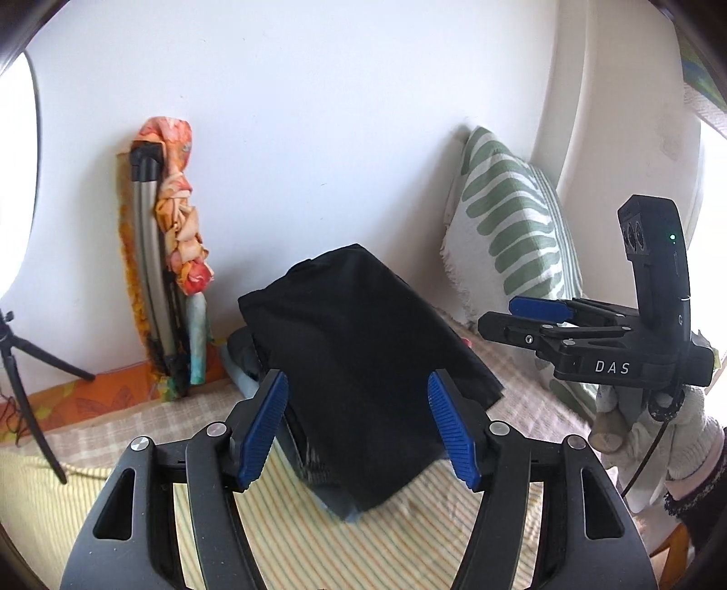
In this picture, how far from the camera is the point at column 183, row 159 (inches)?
7.6 inches
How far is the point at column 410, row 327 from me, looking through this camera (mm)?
261 millimetres
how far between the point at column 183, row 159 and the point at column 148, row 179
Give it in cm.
3.9 centimetres
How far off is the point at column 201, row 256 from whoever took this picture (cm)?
24.1 centimetres
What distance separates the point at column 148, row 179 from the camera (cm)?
17.0 centimetres
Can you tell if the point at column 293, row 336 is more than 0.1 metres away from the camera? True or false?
true
